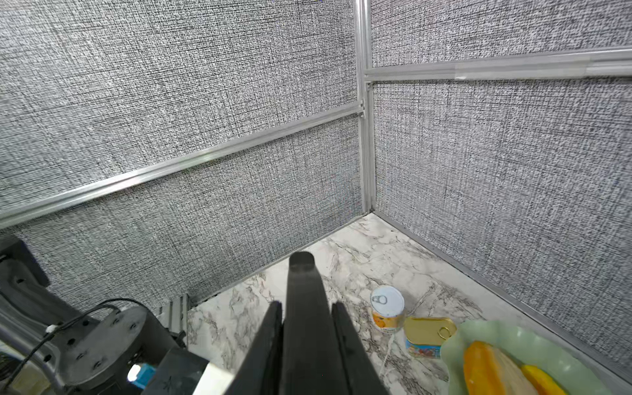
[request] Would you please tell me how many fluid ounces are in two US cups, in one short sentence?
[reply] Two US cups contain 16 US fluid ounces.
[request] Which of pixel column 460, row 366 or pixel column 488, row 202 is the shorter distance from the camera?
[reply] pixel column 460, row 366
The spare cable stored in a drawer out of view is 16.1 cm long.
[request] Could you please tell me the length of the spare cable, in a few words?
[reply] 16.1 cm long
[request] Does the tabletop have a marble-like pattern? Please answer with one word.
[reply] Yes
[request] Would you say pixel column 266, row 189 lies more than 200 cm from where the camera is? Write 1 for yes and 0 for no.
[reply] 0
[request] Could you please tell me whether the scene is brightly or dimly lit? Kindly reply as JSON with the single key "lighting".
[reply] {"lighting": "bright"}
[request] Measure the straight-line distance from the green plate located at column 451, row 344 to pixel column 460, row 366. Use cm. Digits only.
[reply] 3.1
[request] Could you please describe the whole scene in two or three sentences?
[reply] A white, marble-patterned surface sits in a corner formed by grey textured panels with metal framing. A round can, a flat tin with a pull tab, and a pale green dish holding yellow items are towards the lower right. Dark gripper parts are at the bottom centre, and dark robotic equipment with a cable is at the lower left.
